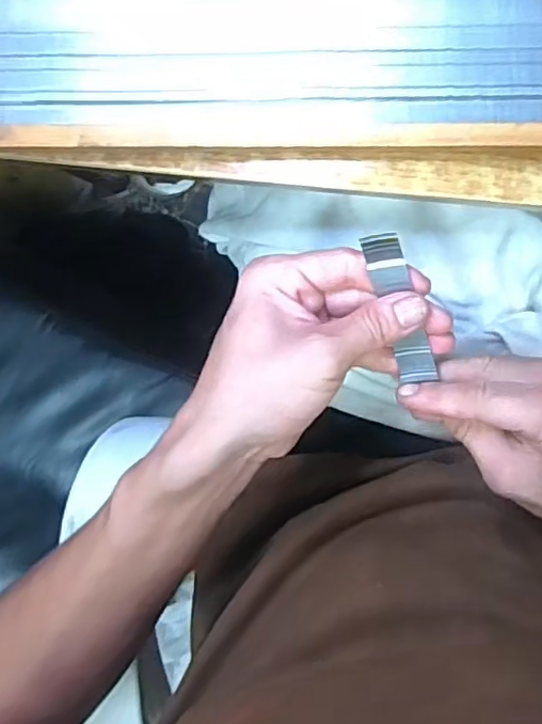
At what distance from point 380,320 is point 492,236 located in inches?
4.93

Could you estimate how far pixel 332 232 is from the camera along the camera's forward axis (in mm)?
423

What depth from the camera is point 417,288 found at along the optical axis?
32.0 cm

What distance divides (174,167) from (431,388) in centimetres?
18.3

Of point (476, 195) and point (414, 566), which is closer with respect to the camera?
point (476, 195)

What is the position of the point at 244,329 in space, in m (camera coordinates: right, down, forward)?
(-0.010, -0.019, 0.317)

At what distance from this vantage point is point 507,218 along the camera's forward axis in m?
0.368

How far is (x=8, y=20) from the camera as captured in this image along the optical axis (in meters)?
0.343

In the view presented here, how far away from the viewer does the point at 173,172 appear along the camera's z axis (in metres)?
0.342

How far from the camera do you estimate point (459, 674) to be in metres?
0.298

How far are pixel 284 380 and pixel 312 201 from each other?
17.4cm

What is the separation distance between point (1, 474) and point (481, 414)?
2.072 feet

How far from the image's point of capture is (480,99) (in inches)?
11.48

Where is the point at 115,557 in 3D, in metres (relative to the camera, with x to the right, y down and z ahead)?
(-0.069, 0.088, 0.351)

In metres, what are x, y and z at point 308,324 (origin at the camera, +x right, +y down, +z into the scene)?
(0.021, -0.021, 0.320)

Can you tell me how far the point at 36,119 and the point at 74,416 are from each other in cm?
47.6

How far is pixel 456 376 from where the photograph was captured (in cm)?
34.2

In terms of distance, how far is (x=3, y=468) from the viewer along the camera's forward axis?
2.635 feet

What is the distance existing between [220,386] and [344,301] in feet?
0.255
